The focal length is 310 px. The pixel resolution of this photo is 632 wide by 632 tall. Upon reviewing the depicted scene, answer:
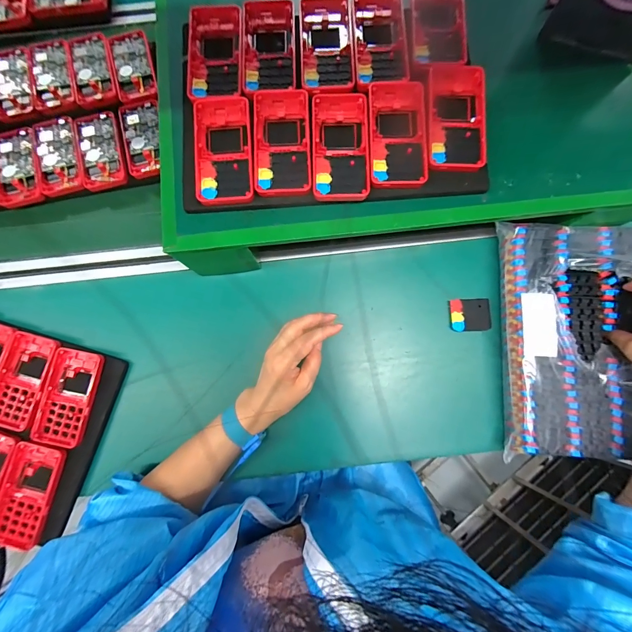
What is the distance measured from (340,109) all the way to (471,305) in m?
0.306

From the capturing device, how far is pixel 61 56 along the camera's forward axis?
51.2 cm

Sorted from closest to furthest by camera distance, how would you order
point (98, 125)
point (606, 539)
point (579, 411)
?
point (606, 539)
point (579, 411)
point (98, 125)

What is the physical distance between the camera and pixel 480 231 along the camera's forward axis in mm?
456

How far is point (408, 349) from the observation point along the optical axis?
1.410 ft

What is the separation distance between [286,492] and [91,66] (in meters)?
0.744

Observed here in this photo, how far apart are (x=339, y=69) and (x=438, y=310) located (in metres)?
0.331

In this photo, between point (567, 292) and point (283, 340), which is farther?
point (567, 292)

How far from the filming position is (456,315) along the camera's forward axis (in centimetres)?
43.1

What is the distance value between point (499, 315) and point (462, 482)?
3.148 ft

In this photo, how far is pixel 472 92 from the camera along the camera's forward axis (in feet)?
1.153

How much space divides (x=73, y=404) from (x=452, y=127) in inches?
23.47

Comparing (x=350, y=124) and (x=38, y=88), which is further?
(x=38, y=88)

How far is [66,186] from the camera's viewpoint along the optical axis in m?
0.472

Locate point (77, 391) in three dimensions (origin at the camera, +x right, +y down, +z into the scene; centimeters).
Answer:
(-33.1, 10.4, 42.3)

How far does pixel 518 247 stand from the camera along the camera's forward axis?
40.9cm

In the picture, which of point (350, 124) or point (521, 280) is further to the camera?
point (521, 280)

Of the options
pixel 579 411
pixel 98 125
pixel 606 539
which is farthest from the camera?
pixel 98 125

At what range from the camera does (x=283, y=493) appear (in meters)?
0.433

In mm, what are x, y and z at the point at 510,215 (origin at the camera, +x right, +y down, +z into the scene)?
(228, -117, 357)

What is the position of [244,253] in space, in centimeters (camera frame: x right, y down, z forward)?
(-8.9, -7.8, 38.3)

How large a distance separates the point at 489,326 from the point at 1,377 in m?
0.679

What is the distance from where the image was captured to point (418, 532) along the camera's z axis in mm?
323
